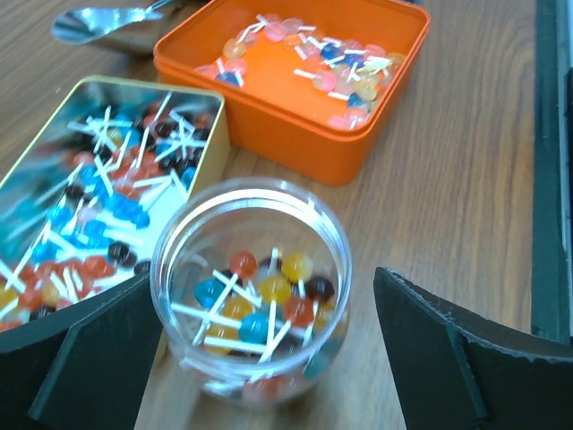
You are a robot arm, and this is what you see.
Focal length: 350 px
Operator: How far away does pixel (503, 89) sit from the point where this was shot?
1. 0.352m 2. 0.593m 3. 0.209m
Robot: 1
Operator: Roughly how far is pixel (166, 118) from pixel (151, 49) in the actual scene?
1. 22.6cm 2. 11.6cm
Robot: 2
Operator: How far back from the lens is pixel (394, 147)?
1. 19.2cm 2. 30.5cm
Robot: 2
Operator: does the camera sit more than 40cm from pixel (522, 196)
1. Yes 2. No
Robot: 2
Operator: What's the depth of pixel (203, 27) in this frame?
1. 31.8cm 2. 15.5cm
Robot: 1
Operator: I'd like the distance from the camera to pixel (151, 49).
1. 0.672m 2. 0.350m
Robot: 2
